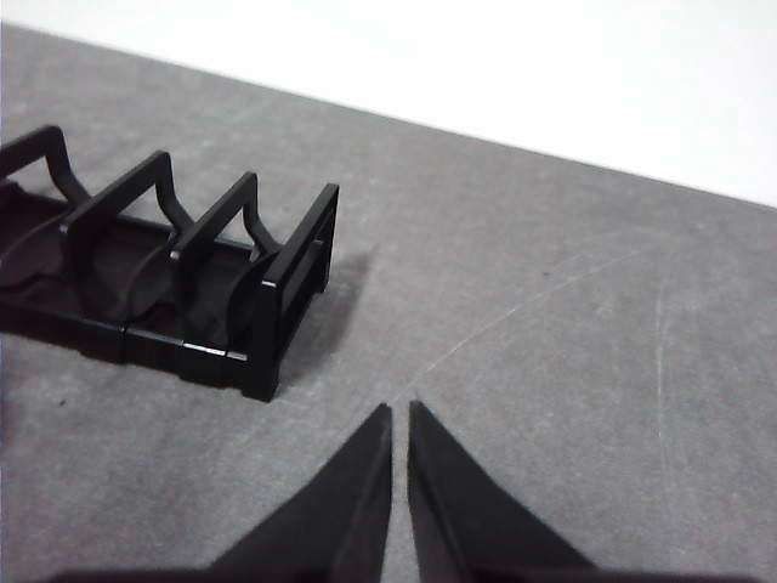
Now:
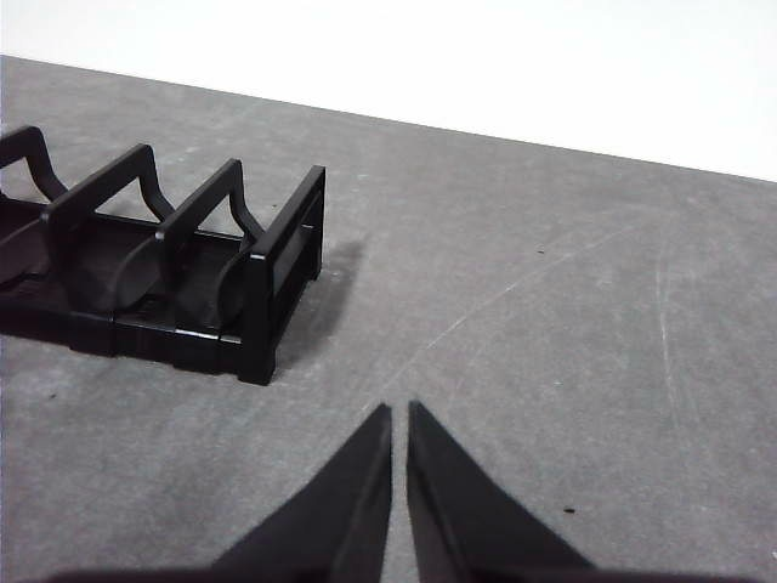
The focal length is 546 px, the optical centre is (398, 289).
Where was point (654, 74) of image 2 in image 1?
[673, 95]
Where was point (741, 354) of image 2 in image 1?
[733, 394]
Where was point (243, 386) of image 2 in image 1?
[246, 402]
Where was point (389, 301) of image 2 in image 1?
[392, 319]
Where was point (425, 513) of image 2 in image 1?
on the gripper
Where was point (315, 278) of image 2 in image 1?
[321, 291]
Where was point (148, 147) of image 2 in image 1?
[166, 154]
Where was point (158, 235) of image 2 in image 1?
[174, 253]
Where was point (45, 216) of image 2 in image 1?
[64, 228]
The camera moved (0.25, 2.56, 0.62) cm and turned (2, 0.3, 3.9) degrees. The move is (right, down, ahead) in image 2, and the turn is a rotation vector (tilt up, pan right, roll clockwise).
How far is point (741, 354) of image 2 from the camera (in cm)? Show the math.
In image 1: (733, 394)
Lens distortion: small
Without the rotation = (733, 394) rotated by (-2, -0.3, -3.9) degrees = (738, 390)
Disparity in y = 390 - 354 = 36 px
Pixels from centre = 390 - 289 = 101 px
Depth = (focal length * move down - pixels from centre * move ahead) / disparity = (546 * 2.56 - 101 * 0.62) / 36 = (1397.76 - 62.62) / 36 = 1335.14 / 36 = 37.1 cm
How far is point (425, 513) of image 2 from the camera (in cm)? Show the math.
In image 1: it moves with the camera, so can't triangulate
Depth by eye ~ 9.4 cm
